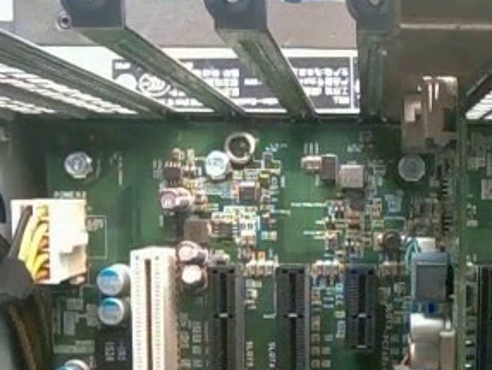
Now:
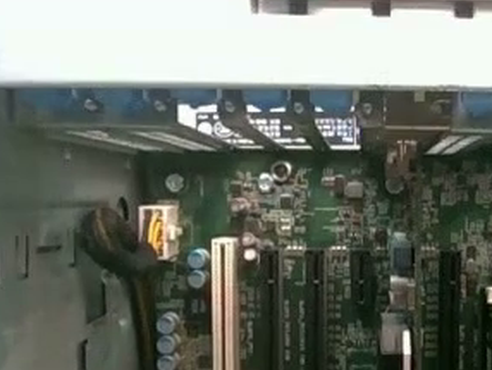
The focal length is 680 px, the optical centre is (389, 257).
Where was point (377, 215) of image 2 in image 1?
[385, 215]
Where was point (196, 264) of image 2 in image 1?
[110, 288]
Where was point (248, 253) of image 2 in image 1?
[188, 272]
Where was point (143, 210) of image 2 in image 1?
[19, 207]
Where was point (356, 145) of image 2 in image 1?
[355, 108]
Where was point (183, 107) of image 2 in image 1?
out of view
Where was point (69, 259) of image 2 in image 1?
out of view
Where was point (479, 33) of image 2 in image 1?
out of view
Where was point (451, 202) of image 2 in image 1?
out of view
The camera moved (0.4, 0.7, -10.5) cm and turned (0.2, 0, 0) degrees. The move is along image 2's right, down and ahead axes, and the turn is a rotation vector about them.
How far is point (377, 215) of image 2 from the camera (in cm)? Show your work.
Match in image 1: (385, 215)
Lens distortion: small
With the camera's turn undone = (385, 215) rotated by (-0.2, 0, 0) degrees = (385, 217)
Disparity in x = 385 - 377 = 8 px, too small to triangulate
Depth ≈ 31.3 cm
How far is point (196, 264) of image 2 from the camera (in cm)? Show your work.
Match in image 1: (110, 288)
Lens distortion: small
With the camera's turn undone = (110, 288) rotated by (-0.2, 0, 0) degrees = (110, 290)
Disparity in x = 110 - 196 = -86 px
Pixels from centre = 110 - 389 = -279 px
Depth = (focal length · move right - pixels from centre · move ahead) / disparity = (680 · 0.4 - (-279) · (-10.5)) / (-86) = (272 - 2929.5) / (-86) = -2657.5 / (-86) = 30.9 cm
